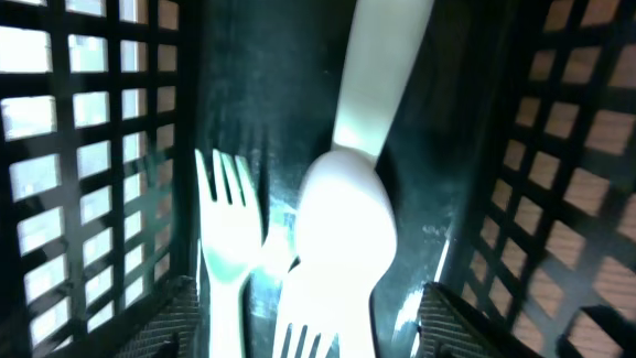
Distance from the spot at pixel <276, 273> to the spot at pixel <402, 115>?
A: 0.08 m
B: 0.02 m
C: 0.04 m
A
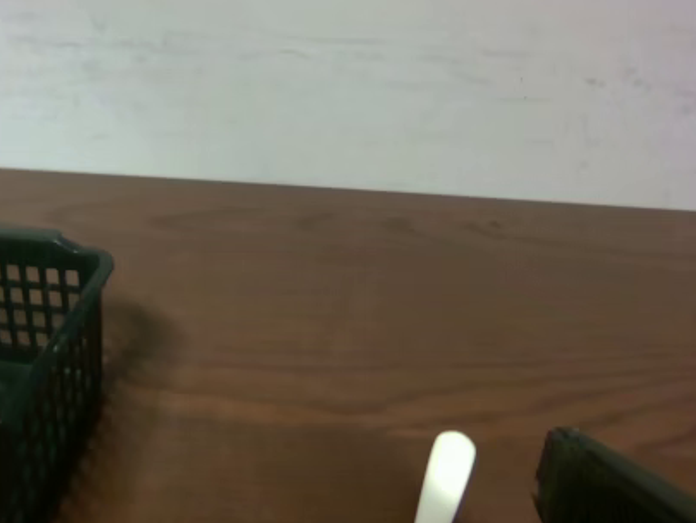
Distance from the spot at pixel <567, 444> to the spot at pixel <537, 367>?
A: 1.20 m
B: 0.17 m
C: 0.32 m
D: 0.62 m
C
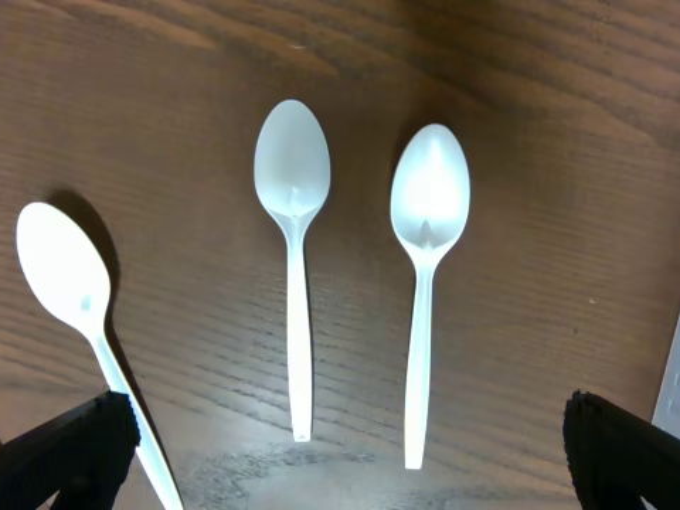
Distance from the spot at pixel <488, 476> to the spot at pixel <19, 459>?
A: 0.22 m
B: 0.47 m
A
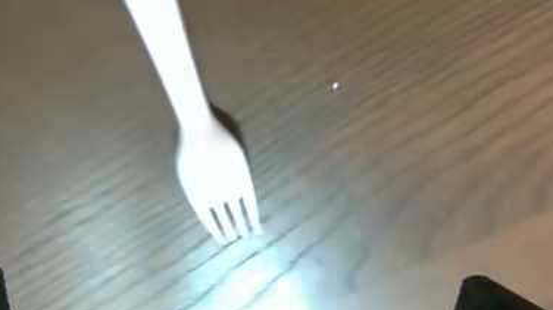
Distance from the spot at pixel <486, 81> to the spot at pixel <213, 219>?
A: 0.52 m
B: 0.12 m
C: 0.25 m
B
